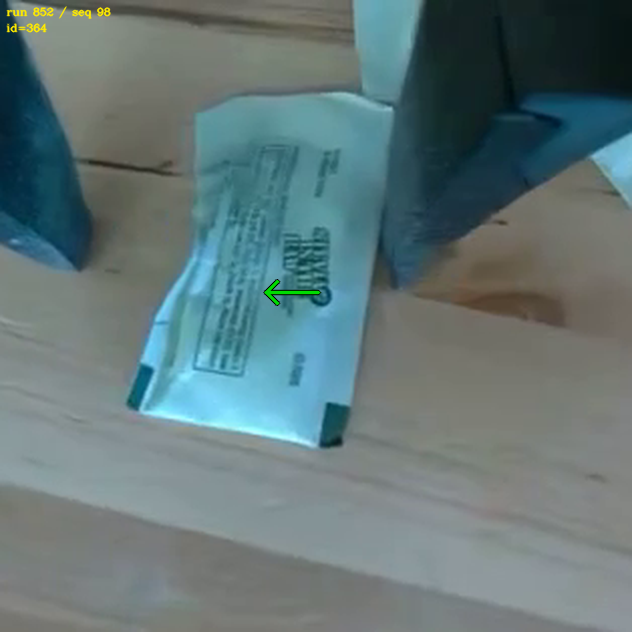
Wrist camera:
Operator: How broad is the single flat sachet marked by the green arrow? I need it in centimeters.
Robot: about 2.9 cm
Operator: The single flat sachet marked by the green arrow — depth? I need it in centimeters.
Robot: about 10.0 cm
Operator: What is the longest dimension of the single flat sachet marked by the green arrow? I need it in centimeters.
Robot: about 5.5 cm
